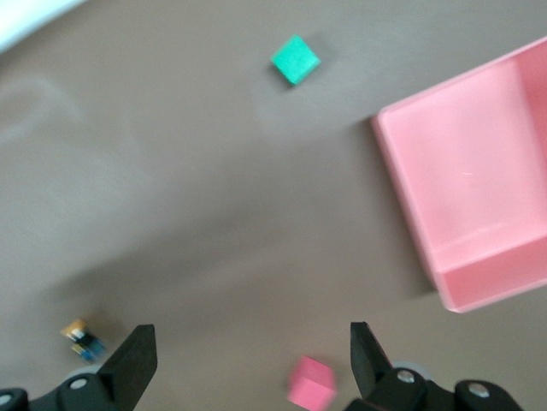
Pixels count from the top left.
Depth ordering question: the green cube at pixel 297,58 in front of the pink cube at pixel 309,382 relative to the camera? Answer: Yes
